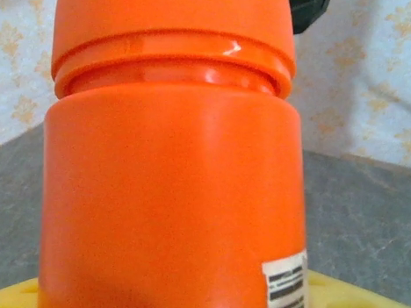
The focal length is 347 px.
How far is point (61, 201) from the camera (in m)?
0.055
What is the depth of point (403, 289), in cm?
36.0
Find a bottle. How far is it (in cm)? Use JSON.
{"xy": [173, 190], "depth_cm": 4.9}
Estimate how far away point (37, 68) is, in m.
0.627
